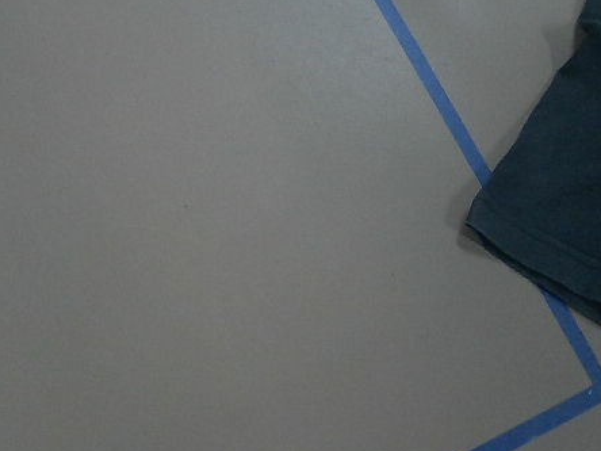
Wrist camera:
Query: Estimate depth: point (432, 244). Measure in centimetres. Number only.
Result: 36.8
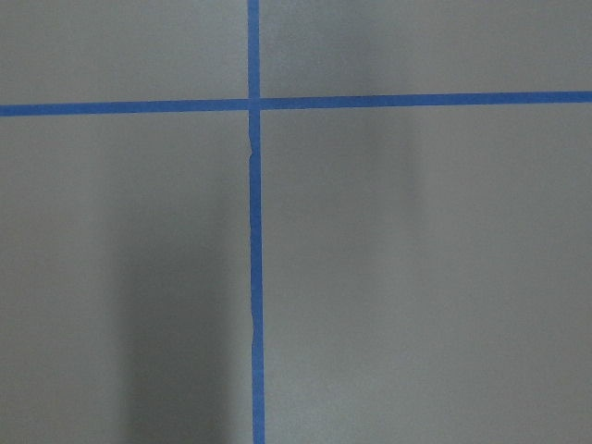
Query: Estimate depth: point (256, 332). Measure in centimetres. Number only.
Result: 36.0
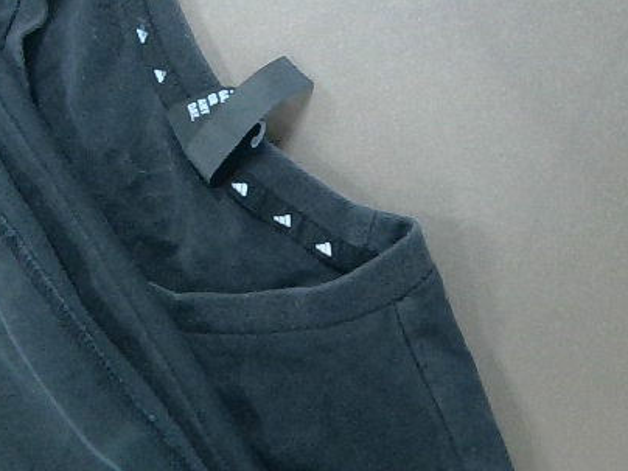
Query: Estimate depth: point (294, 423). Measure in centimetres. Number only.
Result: 24.7
